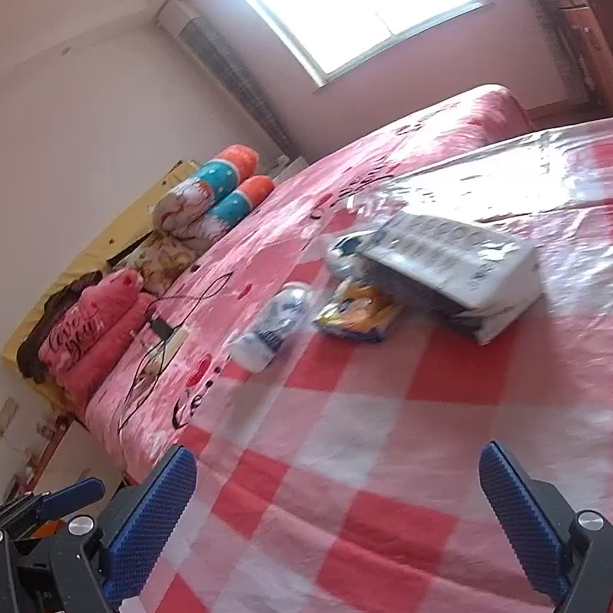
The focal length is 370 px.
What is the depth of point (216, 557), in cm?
19.8
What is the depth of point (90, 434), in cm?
149.2
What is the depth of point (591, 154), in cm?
23.5
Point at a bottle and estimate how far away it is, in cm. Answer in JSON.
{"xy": [280, 319], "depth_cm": 32.3}
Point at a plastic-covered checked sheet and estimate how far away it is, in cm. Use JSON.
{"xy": [339, 573], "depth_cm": 14.9}
